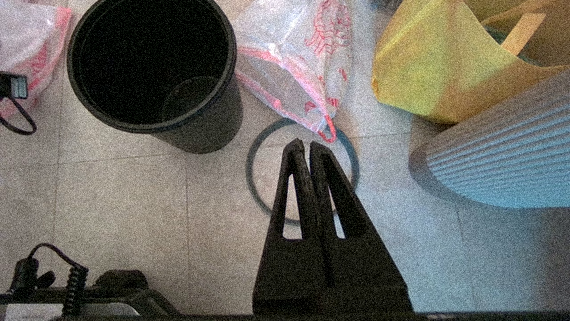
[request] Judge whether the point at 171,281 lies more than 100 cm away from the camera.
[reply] No
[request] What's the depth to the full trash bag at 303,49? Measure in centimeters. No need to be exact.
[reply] Approximately 58 cm
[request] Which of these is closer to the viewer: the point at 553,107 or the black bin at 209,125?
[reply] The point at 553,107
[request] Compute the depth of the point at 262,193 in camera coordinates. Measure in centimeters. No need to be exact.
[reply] Approximately 66 cm
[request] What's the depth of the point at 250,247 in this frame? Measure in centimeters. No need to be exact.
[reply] Approximately 64 cm
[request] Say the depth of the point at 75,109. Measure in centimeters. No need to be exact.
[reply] Approximately 69 cm
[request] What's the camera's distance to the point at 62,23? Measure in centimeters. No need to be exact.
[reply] Approximately 70 cm
